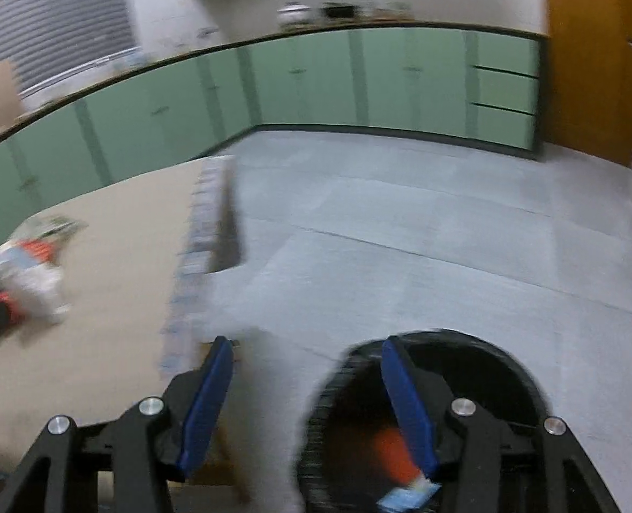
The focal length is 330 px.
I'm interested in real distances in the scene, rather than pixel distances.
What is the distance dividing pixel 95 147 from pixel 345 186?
4.462 feet

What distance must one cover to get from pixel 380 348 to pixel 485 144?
1.744 metres

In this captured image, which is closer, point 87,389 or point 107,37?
point 87,389

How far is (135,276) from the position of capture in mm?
315

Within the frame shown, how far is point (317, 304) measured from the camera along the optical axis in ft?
3.099

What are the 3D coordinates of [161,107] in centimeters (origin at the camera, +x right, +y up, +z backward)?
(-93.5, 91.3, -170.4)

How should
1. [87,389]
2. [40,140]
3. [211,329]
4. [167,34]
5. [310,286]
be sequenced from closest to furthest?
[87,389] → [211,329] → [310,286] → [40,140] → [167,34]

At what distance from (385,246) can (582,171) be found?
1.529 meters

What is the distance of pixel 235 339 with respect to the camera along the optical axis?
0.874m

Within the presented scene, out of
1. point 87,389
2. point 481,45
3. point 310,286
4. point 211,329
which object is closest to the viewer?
point 87,389

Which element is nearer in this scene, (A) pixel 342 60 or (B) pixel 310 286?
(B) pixel 310 286

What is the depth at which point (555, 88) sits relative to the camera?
5.206 ft

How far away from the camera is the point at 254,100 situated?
7.694 ft

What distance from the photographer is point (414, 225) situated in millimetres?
1203

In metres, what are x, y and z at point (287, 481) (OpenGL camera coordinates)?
(-0.054, -0.452, -0.549)

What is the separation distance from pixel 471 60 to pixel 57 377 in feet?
6.695

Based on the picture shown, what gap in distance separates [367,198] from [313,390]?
914 mm

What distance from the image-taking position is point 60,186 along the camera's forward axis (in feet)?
4.283

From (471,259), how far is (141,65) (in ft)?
8.158

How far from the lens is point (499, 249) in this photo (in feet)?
3.378

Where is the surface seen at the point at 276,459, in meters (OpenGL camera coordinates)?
(-0.080, -0.423, -0.591)

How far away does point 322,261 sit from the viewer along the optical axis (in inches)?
43.28
